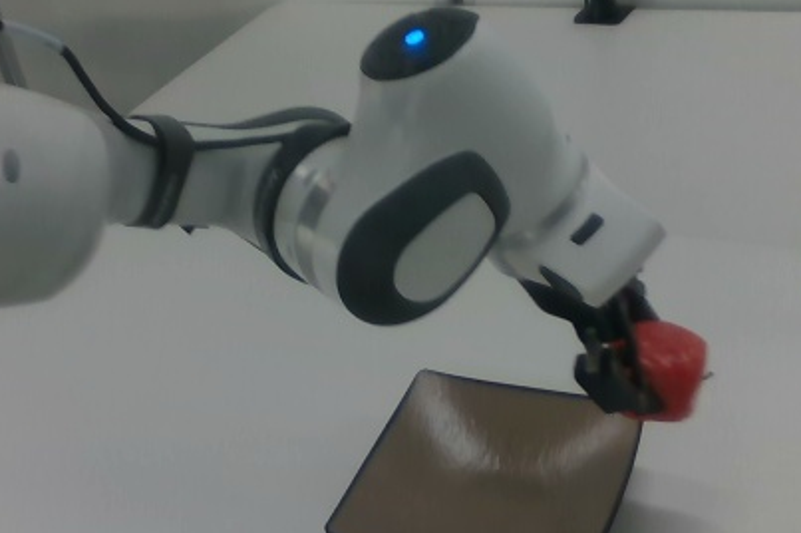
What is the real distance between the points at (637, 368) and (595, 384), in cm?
4.7
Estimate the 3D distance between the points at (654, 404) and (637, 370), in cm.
4.4
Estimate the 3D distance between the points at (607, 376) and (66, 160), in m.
0.397
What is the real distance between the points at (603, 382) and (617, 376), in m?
0.010
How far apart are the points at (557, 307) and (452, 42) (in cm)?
21.5
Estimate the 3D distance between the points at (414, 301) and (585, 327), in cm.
17.2
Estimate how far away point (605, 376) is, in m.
0.782
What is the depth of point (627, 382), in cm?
79.7
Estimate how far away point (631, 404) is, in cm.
81.5
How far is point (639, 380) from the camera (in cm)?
82.5
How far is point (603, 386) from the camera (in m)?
0.793
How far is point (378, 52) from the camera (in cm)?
67.1
